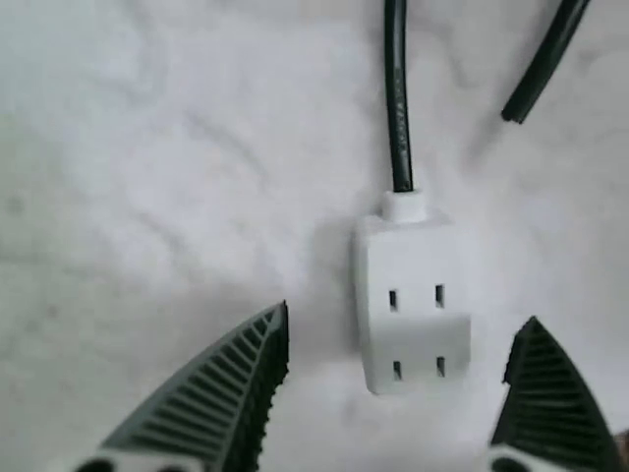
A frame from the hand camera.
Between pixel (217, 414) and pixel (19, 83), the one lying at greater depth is pixel (19, 83).
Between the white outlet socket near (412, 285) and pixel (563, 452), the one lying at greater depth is the white outlet socket near (412, 285).
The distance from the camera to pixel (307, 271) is 13.5 centimetres.
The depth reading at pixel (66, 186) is 12.5 centimetres.
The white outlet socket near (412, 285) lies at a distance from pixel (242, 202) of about 5.3 centimetres.
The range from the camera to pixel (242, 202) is 12.6 centimetres.
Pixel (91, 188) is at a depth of 12.5 centimetres.
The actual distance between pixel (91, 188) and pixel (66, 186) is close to 0.7 centimetres.
